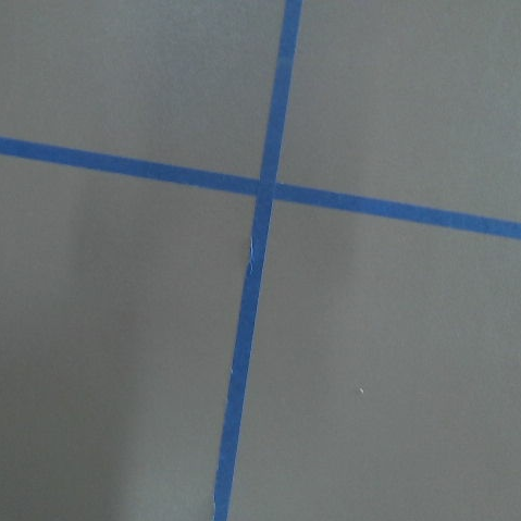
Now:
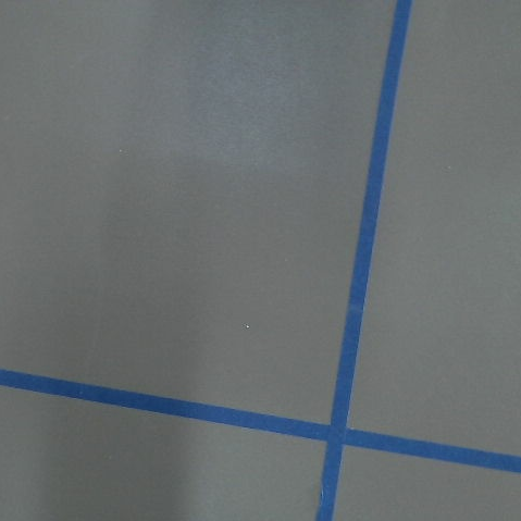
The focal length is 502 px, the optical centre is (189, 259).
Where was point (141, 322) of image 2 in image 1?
[65, 76]
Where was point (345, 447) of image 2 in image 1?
[274, 202]
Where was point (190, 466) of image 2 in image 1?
[117, 222]
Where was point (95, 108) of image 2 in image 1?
out of view
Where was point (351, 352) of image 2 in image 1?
[281, 108]
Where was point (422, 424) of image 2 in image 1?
[351, 179]
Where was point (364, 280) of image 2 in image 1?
[294, 35]
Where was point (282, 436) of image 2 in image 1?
[211, 192]
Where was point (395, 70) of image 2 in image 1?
out of view
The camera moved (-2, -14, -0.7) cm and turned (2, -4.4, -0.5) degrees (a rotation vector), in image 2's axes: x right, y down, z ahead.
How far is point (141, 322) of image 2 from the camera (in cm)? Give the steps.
In image 1: (65, 76)
Lens distortion: small
With the camera's turn undone = (65, 76) rotated by (-2, 4.4, 0.5) degrees = (108, 97)
Shift in y = 97 - 322 = -225 px
Pixels from centre = 97 - 259 = -162 px
Depth = (focal length * move down - pixels from centre * move ahead) / shift = (502 * (-14) - (-162) * (-0.7)) / (-225) = (-7028 - 113.4) / (-225) = -7141.4 / (-225) = 31.7 cm
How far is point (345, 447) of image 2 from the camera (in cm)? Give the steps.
In image 1: (274, 202)
Lens distortion: small
With the camera's turn undone = (274, 202) rotated by (-2, 4.4, 0.5) degrees = (314, 220)
Shift in y = 220 - 447 = -227 px
Pixels from centre = 220 - 259 = -39 px
Depth = (focal length * move down - pixels from centre * move ahead) / shift = (502 * (-14) - (-39) * (-0.7)) / (-227) = (-7028 - 27.3) / (-227) = -7055.3 / (-227) = 31.1 cm
